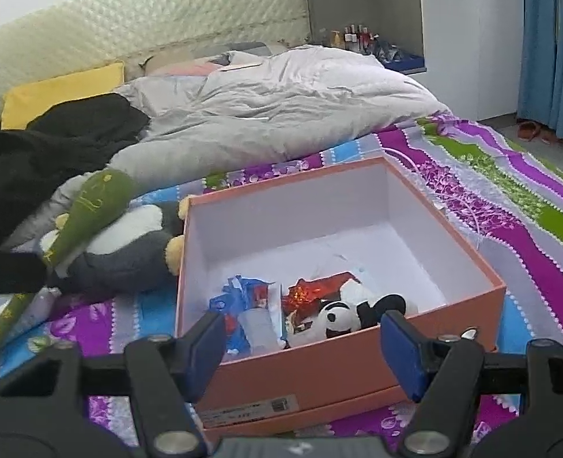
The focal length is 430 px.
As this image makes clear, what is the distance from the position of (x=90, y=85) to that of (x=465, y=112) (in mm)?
1927

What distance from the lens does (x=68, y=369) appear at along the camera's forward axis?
0.248ft

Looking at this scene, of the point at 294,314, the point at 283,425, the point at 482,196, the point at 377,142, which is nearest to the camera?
the point at 283,425

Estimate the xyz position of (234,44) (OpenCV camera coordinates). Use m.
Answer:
(-0.237, -0.900, 1.959)

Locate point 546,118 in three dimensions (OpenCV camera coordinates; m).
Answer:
(1.537, -0.640, 2.097)

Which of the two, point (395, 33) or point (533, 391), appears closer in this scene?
point (533, 391)

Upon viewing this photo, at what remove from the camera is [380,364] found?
0.366 meters

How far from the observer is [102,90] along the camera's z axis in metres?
1.729

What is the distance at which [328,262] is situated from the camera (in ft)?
2.068

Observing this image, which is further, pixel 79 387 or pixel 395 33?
pixel 395 33

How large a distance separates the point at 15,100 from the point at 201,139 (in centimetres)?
142.8

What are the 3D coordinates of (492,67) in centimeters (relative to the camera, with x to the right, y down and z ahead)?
(115.9, -89.1, 203.7)

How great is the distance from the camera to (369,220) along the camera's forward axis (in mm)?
682

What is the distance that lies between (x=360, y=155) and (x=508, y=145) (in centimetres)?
35.7

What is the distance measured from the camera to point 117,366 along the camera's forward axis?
85mm

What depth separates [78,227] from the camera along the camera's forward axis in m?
0.606

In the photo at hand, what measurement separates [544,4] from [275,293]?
2.275m

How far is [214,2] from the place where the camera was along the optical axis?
1.879 metres

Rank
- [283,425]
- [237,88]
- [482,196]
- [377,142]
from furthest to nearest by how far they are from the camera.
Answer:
[237,88]
[377,142]
[482,196]
[283,425]

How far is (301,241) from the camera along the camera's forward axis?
68.5 centimetres

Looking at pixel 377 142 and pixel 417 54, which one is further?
pixel 417 54

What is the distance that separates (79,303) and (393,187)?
1.730 ft

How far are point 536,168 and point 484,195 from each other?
19.3cm
